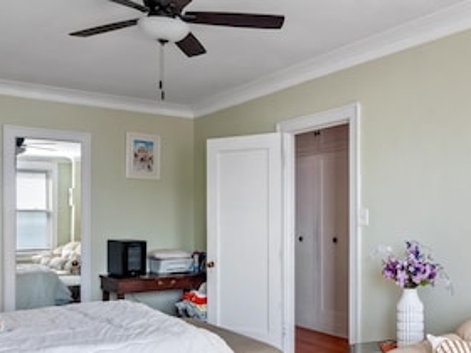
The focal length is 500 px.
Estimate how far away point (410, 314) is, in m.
3.109
